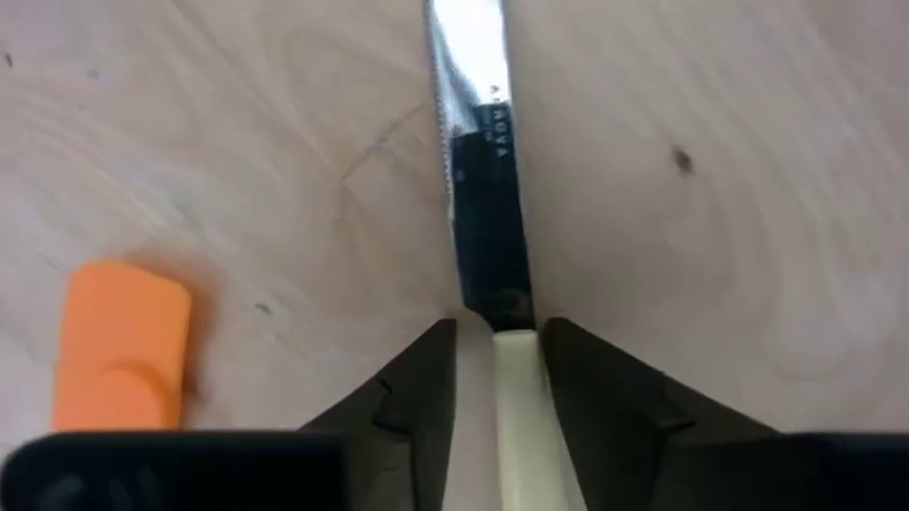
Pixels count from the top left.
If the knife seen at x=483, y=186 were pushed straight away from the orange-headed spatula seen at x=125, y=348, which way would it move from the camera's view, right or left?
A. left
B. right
B. right

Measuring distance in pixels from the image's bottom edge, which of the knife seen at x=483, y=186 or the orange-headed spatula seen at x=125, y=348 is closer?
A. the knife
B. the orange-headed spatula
B. the orange-headed spatula

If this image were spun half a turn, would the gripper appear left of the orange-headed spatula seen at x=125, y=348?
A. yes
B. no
A. yes

